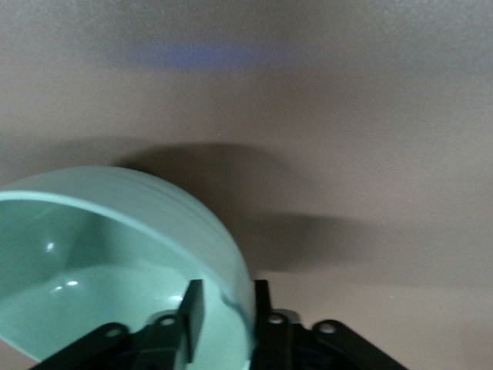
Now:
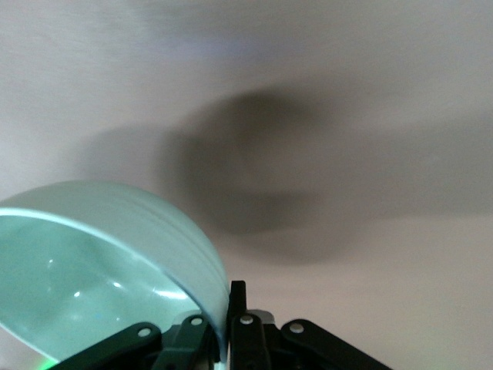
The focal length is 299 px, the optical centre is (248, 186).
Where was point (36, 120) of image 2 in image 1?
out of view
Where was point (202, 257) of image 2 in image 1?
moved
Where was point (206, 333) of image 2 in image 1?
on the gripper
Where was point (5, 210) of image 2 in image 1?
moved
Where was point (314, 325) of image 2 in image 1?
on the gripper
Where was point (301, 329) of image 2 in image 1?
on the gripper
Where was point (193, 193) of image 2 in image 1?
out of view
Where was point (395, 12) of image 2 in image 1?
out of view
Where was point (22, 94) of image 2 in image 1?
out of view
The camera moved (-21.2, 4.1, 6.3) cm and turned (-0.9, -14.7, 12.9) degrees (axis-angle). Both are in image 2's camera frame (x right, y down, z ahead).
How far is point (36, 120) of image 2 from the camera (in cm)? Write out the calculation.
Same point in image 1: out of view, so can't triangulate
Depth ≈ 20.9 cm
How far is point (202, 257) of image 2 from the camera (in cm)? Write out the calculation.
Same point in image 1: it moved, so can't triangulate
Depth ≈ 12.3 cm
